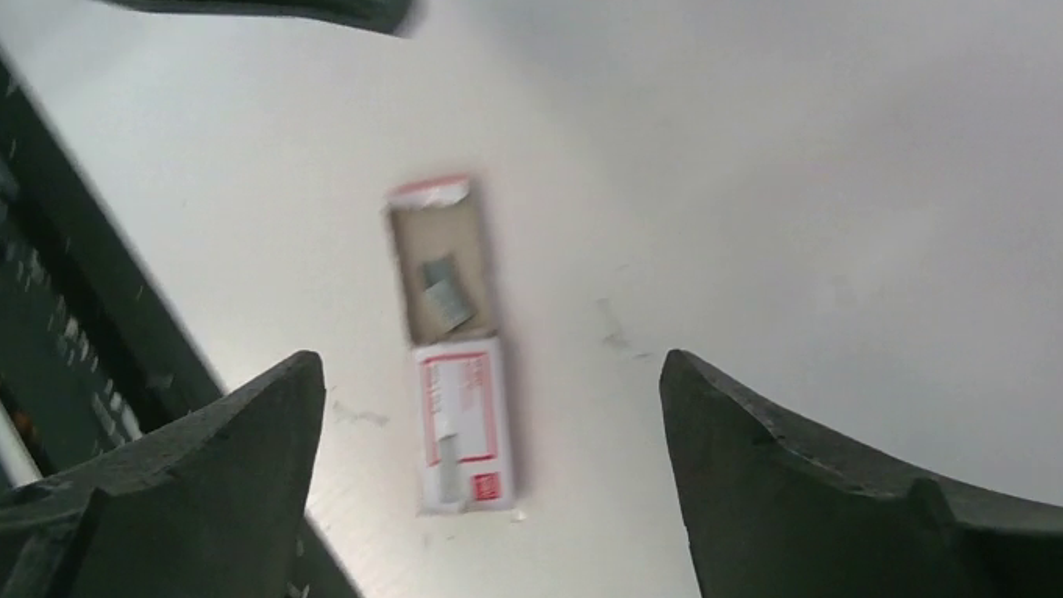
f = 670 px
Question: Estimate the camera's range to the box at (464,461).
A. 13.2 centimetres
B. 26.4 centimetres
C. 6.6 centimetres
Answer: B.

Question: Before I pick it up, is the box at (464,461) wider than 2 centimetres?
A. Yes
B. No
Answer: A.

